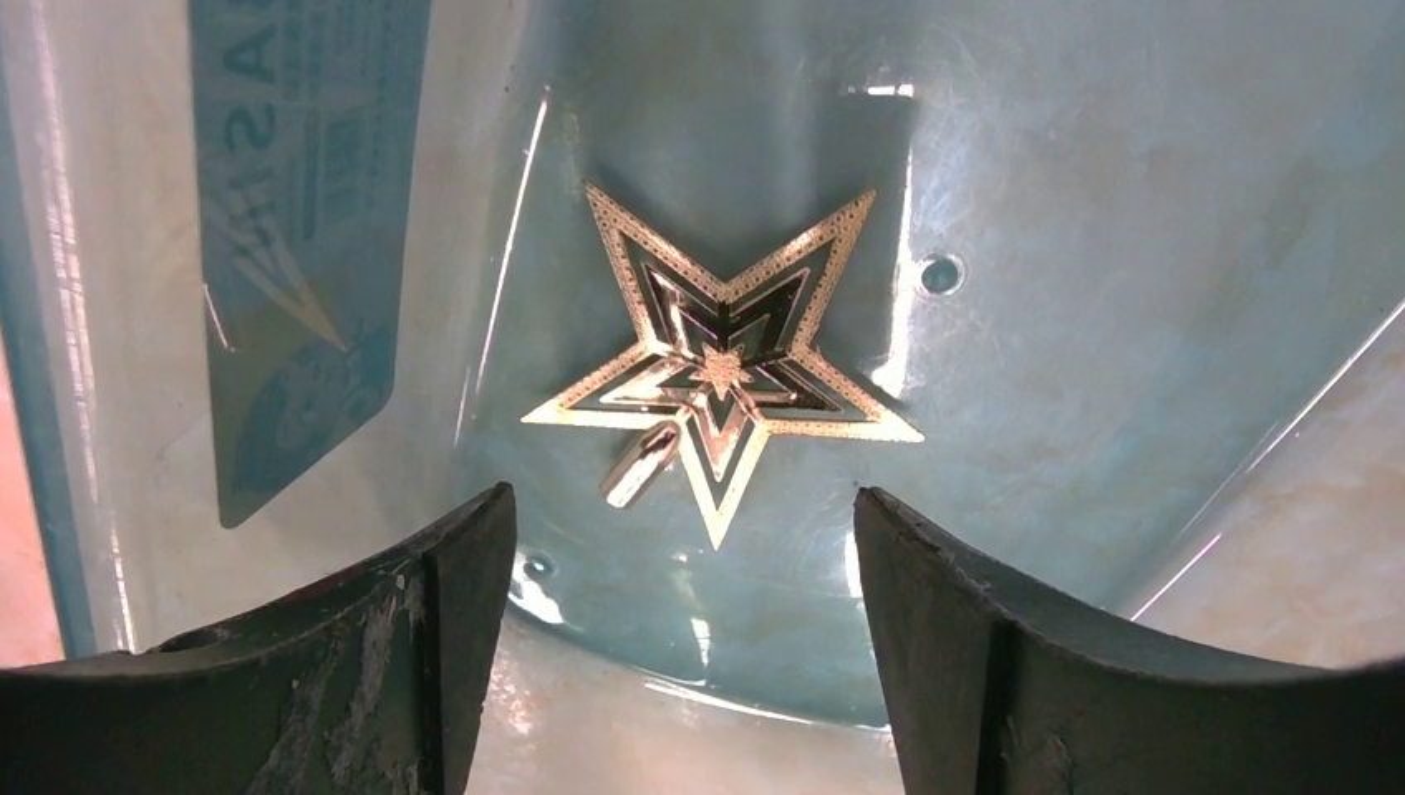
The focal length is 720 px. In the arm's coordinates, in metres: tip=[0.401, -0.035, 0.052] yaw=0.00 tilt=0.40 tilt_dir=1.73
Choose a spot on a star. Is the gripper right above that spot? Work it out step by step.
Star: at (724, 371)
Spot straight below the gripper: (695, 424)
Gap right in the image ≈ 0.008 m
Gap up in the image ≈ 0.016 m
Image right, in the arm's axes = (cos(yaw), sin(yaw)) = (cos(0.00), sin(0.00)) = (1.000, 0.000)
Image up, in the arm's axes = (-sin(yaw), cos(yaw)) = (0.000, 1.000)
Move = gap right · image right + gap up · image up = 0.008 · (1.000, 0.000) + 0.016 · (0.000, 1.000) = (0.008, 0.016) m
Goal = tip + move = (0.401, -0.035) + (0.008, 0.016) = (0.409, -0.019) m
Distance to move = √(0.008² + 0.016²) = 0.018 m
Lined up (within 0.02 m)? 0.018 < 0.02, so yes
